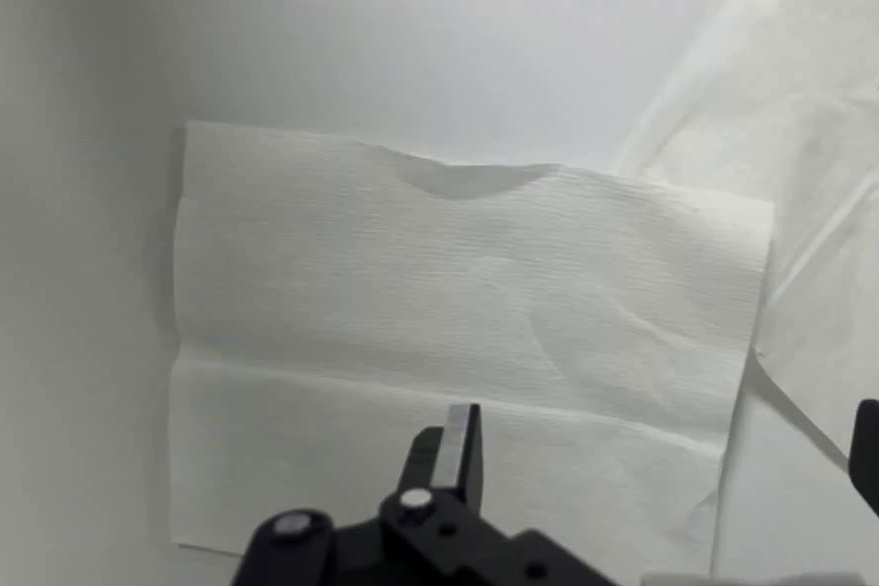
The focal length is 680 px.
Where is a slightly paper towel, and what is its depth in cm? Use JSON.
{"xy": [404, 285], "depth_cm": 23.7}
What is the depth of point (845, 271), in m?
0.23
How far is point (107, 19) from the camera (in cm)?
23.0
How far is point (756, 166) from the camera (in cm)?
22.3
